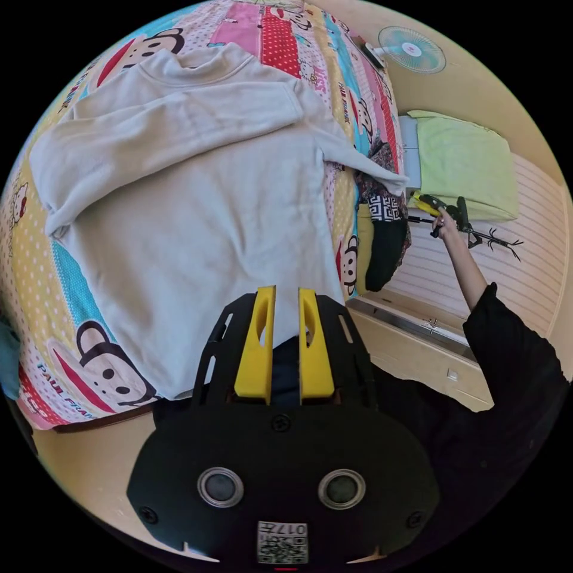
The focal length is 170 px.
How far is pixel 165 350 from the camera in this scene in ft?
0.623

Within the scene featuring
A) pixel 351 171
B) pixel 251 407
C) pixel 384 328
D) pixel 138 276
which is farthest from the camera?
pixel 384 328

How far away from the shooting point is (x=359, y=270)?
0.503 m

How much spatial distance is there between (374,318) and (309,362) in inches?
69.08

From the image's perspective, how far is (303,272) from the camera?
13.18 inches

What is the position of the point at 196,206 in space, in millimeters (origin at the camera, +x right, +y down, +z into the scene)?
(-118, -109, 179)

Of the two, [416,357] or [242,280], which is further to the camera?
[416,357]

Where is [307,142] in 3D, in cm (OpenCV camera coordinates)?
(3.6, -28.8, 24.7)

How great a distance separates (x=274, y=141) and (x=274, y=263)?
0.694 feet

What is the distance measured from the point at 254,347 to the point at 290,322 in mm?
261

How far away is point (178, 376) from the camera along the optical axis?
0.205 m

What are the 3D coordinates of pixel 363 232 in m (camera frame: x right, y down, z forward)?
(0.218, -0.175, 0.448)

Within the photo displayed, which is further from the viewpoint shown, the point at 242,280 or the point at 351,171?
the point at 351,171

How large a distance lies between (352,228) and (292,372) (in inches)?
15.72

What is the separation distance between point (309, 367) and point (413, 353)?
1.564 meters

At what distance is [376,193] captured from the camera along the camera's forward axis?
389 millimetres

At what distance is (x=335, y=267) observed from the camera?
1.307 feet

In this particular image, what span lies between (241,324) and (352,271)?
467 millimetres

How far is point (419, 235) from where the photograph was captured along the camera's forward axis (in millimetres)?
1590

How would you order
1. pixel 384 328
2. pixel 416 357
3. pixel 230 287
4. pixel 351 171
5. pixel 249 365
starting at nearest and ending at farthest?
pixel 249 365, pixel 230 287, pixel 351 171, pixel 416 357, pixel 384 328

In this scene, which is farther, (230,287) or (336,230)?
(336,230)

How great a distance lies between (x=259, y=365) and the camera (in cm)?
7.1

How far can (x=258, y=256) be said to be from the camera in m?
0.258
